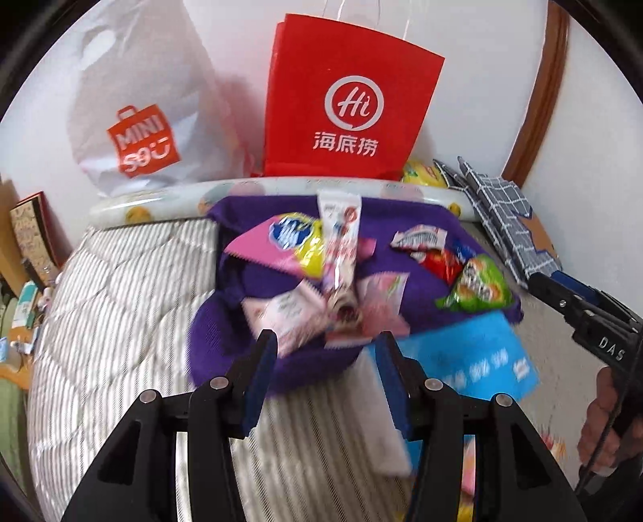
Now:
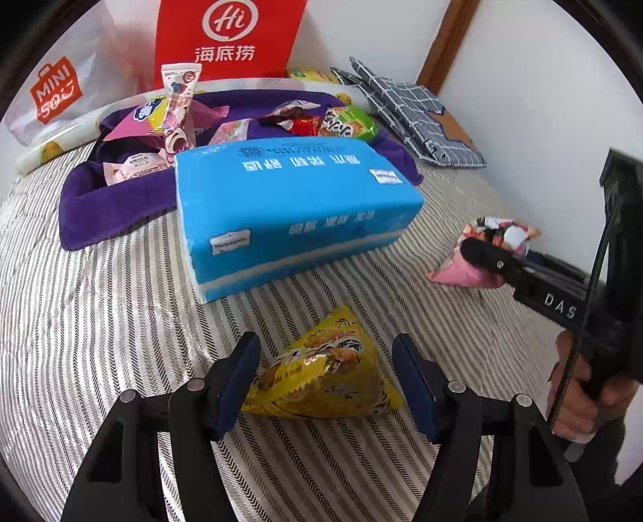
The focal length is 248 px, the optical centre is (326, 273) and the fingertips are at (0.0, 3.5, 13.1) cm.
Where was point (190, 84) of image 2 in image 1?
[352, 226]
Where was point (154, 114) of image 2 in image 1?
[304, 249]
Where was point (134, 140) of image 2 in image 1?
[270, 268]
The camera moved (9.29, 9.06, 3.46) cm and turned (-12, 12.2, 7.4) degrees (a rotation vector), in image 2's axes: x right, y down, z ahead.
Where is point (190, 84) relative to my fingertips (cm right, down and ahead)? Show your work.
Match in image 1: (352, 226)
Lens distortion: too large to triangulate
Estimated depth: about 14.4 cm
Right of the camera: about -11.9 cm
Down from the camera: about -16.6 cm
From the fingertips = (right, down, depth) - fingertips = (-11.9, -16.6, 14.4) - (0.0, 3.5, 13.1) = (-11.9, -20.1, 1.3) cm
Between the fingers? no
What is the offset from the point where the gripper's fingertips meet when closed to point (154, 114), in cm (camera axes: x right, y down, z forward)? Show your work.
Match in image 1: (304, 249)
Lens distortion: too large to triangulate
Estimated depth: about 15.0 cm
Right of the camera: about -15.9 cm
Down from the camera: about -14.7 cm
From the fingertips = (right, down, depth) - fingertips = (-15.9, -14.7, 15.0) - (0.0, 3.5, 13.1) = (-15.9, -18.2, 1.9) cm
Between the fingers? no
